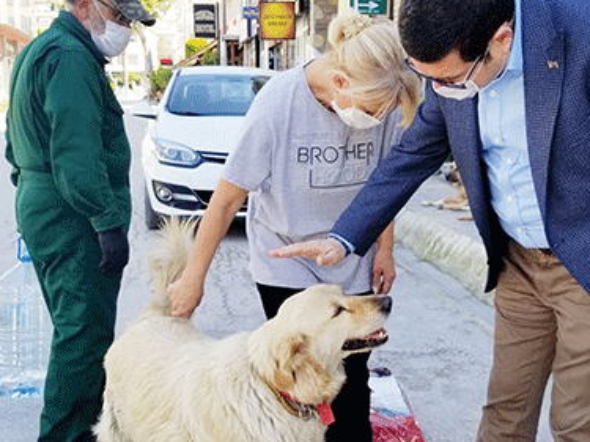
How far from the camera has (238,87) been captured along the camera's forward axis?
9.10m

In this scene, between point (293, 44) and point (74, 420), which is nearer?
point (74, 420)

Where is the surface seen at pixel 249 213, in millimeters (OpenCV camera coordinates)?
(-203, -35, 3133)

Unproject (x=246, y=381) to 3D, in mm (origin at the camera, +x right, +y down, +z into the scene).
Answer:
(-172, 568, 2483)

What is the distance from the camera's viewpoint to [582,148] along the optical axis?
6.23 feet

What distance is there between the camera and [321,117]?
279cm

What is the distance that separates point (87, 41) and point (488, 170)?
1.96 meters

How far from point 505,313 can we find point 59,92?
1981mm

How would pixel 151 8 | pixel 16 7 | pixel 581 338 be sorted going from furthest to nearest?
1. pixel 16 7
2. pixel 151 8
3. pixel 581 338

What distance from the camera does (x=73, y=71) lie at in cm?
296

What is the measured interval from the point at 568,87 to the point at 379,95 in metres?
0.87

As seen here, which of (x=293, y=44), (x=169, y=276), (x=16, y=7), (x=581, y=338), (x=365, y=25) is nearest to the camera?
(x=581, y=338)

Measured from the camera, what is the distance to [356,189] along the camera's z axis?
2.91 metres

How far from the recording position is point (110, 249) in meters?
3.12

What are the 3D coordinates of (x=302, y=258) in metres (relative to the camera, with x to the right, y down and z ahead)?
(0.03, 0.16, 2.91)

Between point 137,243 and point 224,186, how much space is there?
17.8 ft

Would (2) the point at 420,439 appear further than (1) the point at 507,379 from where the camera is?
Yes

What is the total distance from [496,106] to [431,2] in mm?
470

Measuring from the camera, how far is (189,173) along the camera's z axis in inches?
296

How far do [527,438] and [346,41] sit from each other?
158 cm

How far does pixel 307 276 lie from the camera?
2.91 metres

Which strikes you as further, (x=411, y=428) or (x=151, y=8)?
(x=151, y=8)

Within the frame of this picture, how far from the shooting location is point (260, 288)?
3.05m
